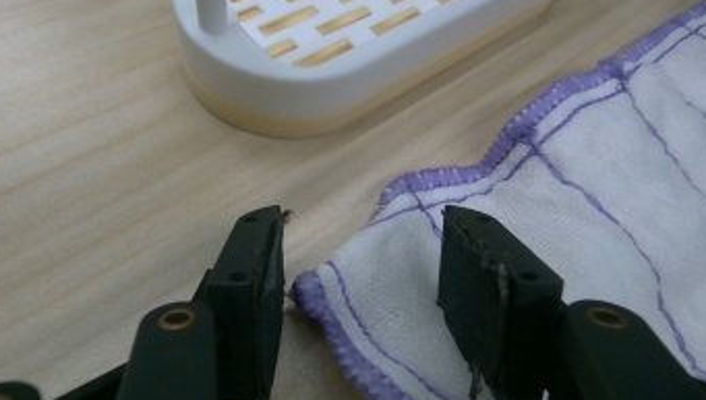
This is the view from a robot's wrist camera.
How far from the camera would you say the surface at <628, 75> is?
Roughly 17.4 centimeters from the viewpoint.
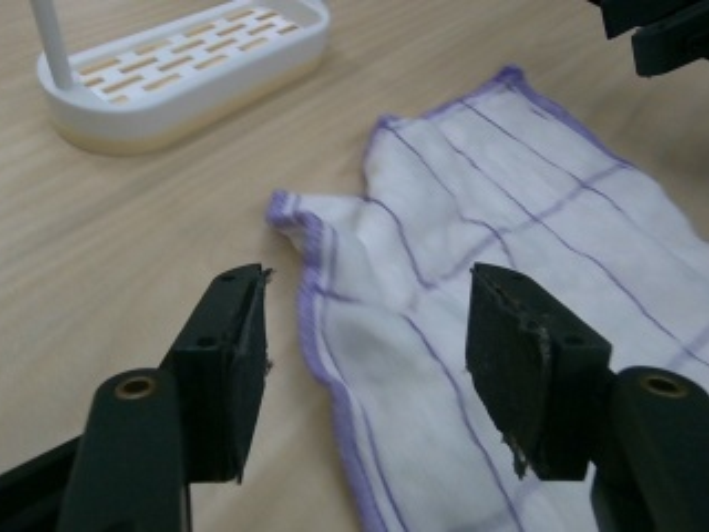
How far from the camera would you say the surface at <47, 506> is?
Roughly 6.0 centimeters from the viewpoint.
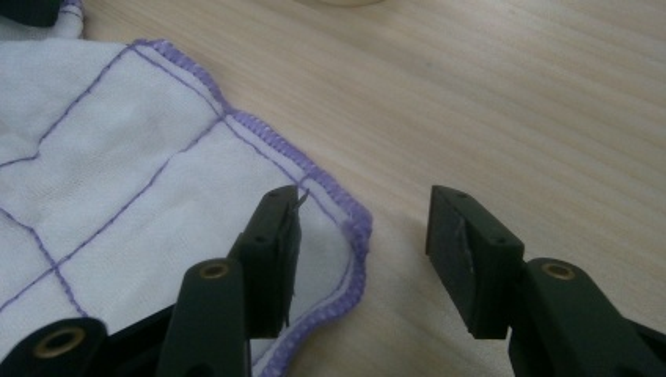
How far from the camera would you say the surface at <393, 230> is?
Roughly 12.3 centimeters from the viewpoint.
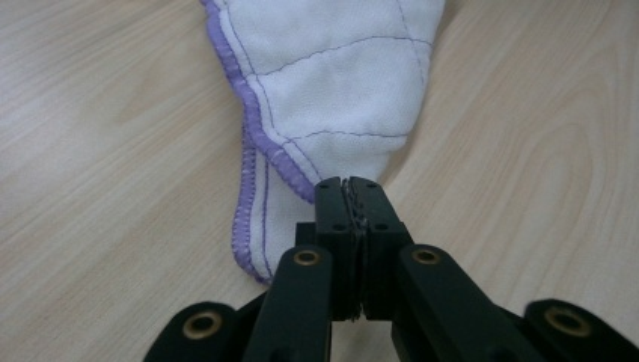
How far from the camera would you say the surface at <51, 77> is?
Roughly 17.7 centimeters from the viewpoint.
